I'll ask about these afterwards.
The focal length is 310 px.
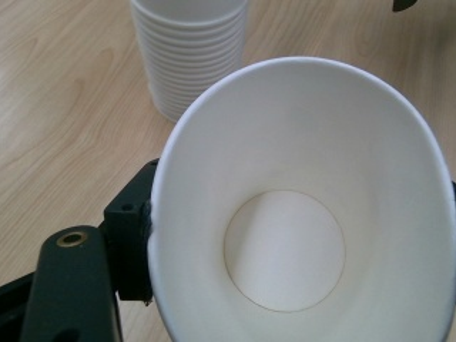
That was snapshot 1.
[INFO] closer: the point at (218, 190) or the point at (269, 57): the point at (218, 190)
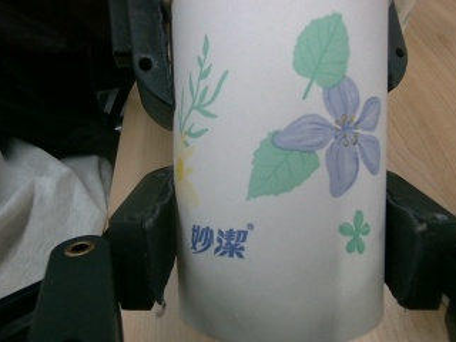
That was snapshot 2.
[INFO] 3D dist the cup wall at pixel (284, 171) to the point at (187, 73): 0.033 metres
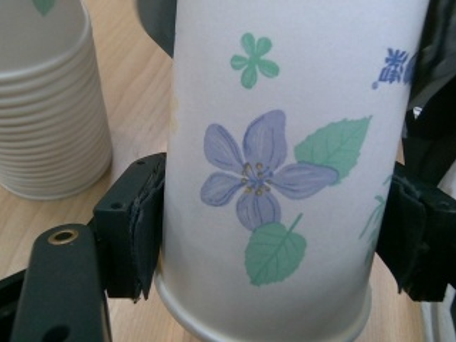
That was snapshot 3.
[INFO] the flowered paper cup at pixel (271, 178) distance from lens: 0.061 metres
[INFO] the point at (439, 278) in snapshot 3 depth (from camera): 0.072 metres
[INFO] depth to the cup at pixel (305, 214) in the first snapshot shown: 0.124 metres
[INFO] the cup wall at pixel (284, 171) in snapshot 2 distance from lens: 0.066 metres
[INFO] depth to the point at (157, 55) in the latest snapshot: 0.278 metres
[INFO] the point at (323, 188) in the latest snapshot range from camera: 0.061 metres
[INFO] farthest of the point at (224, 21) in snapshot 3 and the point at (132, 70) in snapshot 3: the point at (132, 70) in snapshot 3
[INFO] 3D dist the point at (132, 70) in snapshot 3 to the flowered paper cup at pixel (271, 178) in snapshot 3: 0.236 metres
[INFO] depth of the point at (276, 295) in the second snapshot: 0.067 metres
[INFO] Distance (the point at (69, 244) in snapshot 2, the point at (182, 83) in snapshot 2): 0.045 metres
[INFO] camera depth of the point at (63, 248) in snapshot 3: 0.064 metres
